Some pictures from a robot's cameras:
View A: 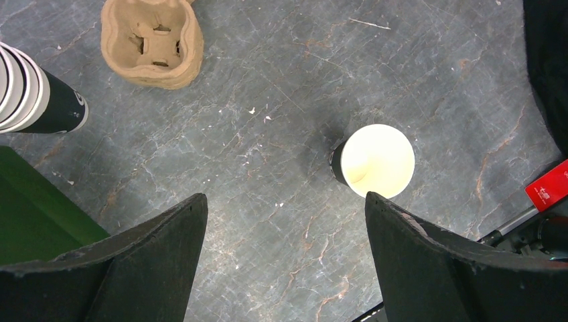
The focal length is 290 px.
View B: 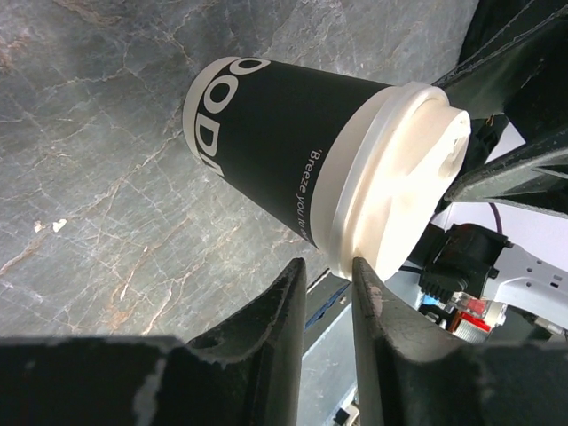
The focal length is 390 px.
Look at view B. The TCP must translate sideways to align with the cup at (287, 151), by 0.6 inches left.
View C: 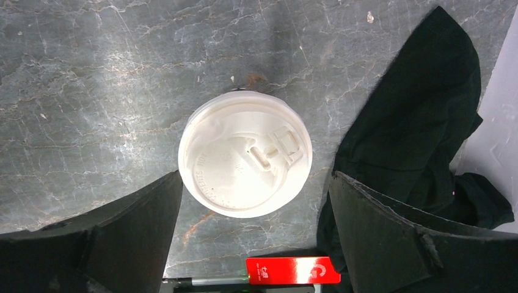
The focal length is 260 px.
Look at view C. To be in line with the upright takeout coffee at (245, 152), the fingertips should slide 0.2 inches left.
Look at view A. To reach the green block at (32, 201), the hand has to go left.
